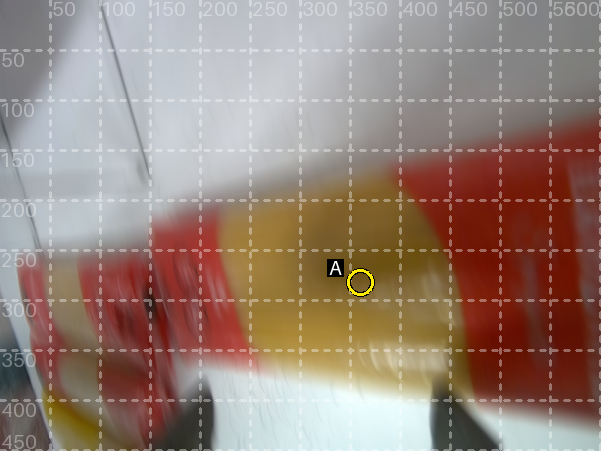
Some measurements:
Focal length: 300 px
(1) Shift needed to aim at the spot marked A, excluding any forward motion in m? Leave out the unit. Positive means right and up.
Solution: 0.016, 0.018
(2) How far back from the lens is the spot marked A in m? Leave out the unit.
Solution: 0.117
